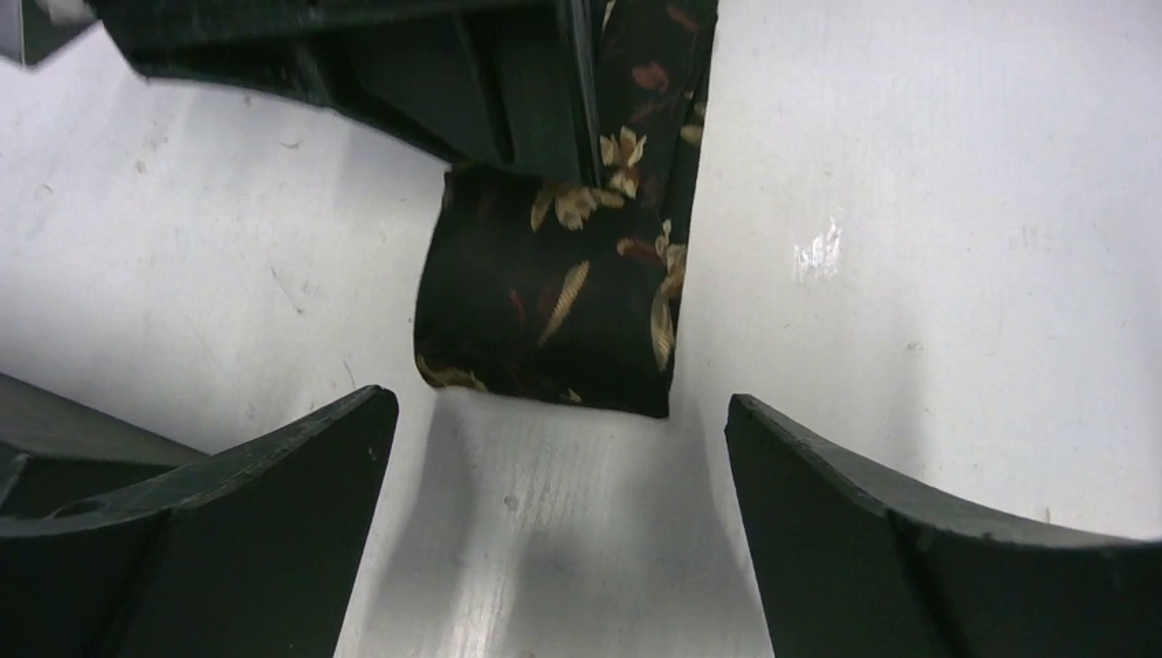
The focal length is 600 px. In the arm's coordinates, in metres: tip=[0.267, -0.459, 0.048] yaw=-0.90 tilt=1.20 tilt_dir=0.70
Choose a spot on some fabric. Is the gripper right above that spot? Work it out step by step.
Fabric: pixel (510, 246)
Going straight down, the gripper lands at: (569, 425)
Offset right in the picture ≈ -0.013 m
Offset up in the picture ≈ 0.043 m
Picture right, in the arm's axes = (cos(yaw), sin(yaw)) = (cos(-0.90), sin(-0.90)) = (0.622, -0.783)
Picture up, in the arm's axes = (-sin(yaw), cos(yaw)) = (0.783, 0.622)
Move = offset right × picture right + offset up × picture up = -0.013 × (0.622, -0.783) + 0.043 × (0.783, 0.622) = (0.026, 0.037) m
Goal = tip + move = (0.267, -0.459) + (0.026, 0.037) = (0.293, -0.422) m
Distance to move = √(0.026² + 0.037²) = 0.045 m
Lined up (within 0.02 m)? 0.045 ≥ 0.02, so no
